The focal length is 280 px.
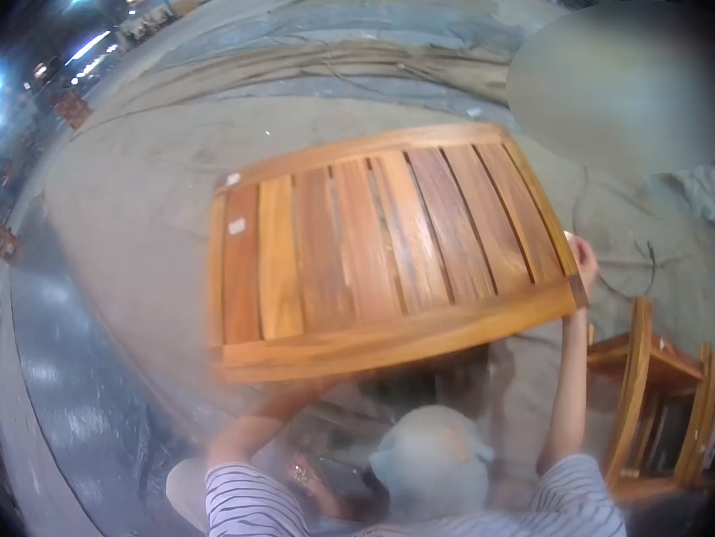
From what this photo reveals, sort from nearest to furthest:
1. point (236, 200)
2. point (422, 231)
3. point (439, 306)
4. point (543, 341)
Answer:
point (439, 306) < point (422, 231) < point (236, 200) < point (543, 341)

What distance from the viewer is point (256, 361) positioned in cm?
27.1

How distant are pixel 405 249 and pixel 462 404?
1.733ft

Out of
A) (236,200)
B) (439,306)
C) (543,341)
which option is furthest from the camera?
(543,341)

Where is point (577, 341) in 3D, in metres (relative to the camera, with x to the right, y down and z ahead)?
(0.323, 0.105, 0.297)

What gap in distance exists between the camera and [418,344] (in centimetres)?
26.0

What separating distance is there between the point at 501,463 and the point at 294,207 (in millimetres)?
755

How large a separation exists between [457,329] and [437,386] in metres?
0.454

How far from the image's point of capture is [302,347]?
0.890ft

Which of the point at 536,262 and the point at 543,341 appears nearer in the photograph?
the point at 536,262

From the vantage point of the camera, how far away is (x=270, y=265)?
308 mm

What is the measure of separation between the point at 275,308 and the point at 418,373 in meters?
0.476

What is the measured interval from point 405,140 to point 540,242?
22.5 centimetres

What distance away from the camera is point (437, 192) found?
1.042ft

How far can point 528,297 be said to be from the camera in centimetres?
26.2

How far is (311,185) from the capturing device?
33.9cm

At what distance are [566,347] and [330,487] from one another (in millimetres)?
639

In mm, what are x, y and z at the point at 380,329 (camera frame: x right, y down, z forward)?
(23, 61, 270)

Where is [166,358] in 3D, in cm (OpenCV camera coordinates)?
(-62.2, 29.0, 70.1)

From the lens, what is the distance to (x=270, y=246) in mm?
316

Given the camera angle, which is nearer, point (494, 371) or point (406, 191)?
point (406, 191)

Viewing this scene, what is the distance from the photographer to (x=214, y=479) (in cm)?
21.5

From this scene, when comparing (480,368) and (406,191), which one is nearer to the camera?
(406,191)
